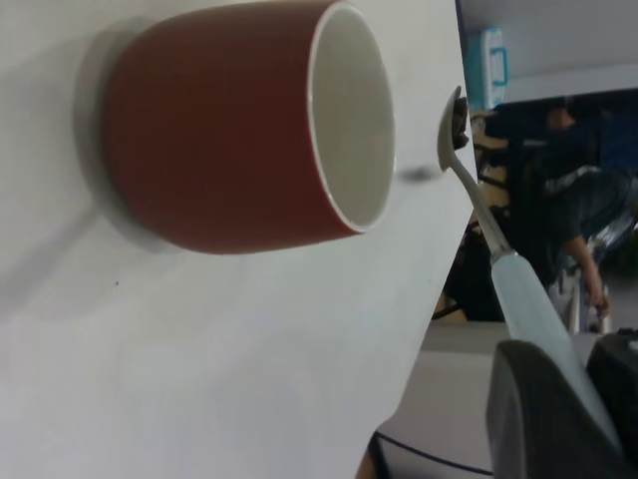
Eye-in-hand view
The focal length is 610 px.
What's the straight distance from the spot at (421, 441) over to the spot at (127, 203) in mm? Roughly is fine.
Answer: 2020 mm
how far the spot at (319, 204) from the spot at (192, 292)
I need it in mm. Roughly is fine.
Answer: 101 mm
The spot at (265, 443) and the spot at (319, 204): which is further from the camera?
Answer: the spot at (265, 443)
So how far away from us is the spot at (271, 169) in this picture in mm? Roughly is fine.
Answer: 192 mm
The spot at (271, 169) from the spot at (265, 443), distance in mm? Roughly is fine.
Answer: 186 mm
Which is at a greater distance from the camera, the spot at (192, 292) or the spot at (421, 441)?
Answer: the spot at (421, 441)
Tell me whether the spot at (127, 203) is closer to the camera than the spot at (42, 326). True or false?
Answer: false
